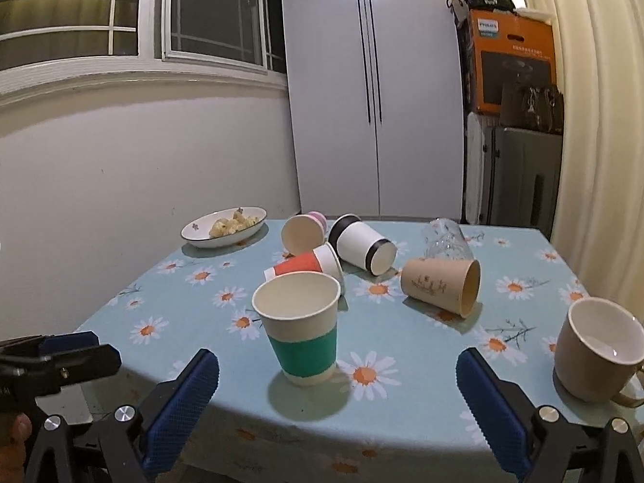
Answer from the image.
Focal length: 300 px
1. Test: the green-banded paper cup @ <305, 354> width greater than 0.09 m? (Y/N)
N.
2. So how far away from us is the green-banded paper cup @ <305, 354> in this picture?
0.243 m.
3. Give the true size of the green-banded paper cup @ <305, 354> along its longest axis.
0.103 m.
